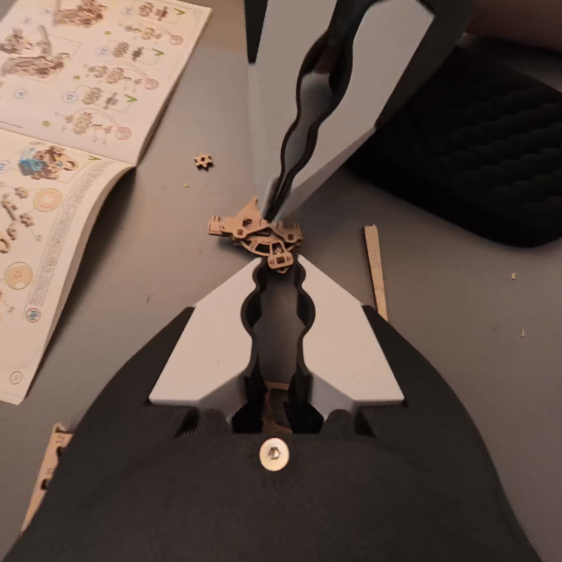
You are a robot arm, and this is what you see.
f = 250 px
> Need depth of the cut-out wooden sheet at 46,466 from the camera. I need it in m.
0.119 m
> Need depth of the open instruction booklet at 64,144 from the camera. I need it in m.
0.168 m
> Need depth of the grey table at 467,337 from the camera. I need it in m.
0.152 m
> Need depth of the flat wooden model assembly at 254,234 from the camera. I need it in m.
0.149 m
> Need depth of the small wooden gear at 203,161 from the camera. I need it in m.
0.172 m
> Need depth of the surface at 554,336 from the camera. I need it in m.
0.154 m
